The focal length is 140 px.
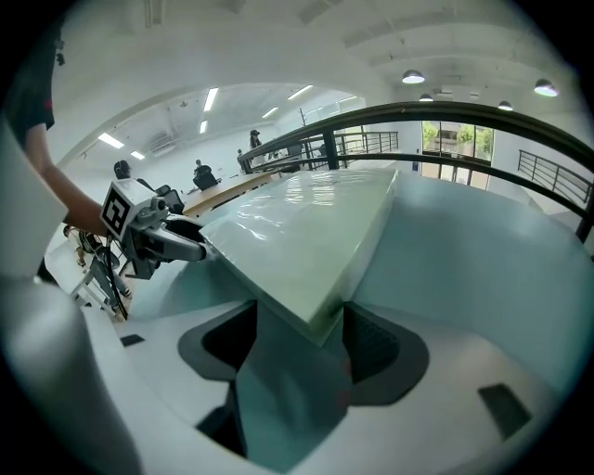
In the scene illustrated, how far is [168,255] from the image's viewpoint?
15.7 centimetres

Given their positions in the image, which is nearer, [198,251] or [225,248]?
[225,248]

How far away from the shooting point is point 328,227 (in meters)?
0.132

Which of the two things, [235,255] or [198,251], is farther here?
[198,251]

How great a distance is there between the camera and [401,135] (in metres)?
4.651

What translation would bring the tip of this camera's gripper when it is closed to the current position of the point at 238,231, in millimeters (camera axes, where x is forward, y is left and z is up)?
(53, 62, 56)

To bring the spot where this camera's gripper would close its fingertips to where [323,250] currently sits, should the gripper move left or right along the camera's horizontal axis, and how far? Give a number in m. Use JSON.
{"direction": "right", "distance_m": 0.029}

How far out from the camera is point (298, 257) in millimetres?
113

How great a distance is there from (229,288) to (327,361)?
0.484ft

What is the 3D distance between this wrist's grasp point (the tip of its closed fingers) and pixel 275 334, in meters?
0.045

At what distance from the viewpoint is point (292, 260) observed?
0.112m

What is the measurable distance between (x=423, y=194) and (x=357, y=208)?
279mm

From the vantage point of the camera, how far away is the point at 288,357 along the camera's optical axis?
0.094m

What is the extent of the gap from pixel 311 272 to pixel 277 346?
0.254ft

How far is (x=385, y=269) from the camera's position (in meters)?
0.145

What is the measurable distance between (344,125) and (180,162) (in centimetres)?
675.6

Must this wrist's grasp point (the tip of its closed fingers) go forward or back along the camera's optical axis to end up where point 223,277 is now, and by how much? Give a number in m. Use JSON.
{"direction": "forward", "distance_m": 0.087}

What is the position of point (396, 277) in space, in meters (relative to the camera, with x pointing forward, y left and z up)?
(0.132, -0.110, -0.049)

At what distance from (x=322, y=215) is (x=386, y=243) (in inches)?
4.32

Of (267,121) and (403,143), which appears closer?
(403,143)

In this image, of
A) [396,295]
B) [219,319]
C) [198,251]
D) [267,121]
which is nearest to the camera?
[219,319]

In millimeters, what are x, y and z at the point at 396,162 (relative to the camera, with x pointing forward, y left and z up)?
(5145, -4517, 3215)

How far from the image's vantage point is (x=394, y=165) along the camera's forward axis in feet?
16.413

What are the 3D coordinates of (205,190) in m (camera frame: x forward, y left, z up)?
(1.660, 1.245, 0.585)

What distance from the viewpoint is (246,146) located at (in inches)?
231.27

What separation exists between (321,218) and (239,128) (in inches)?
297.71

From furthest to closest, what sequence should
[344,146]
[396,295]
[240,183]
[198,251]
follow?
1. [344,146]
2. [240,183]
3. [198,251]
4. [396,295]
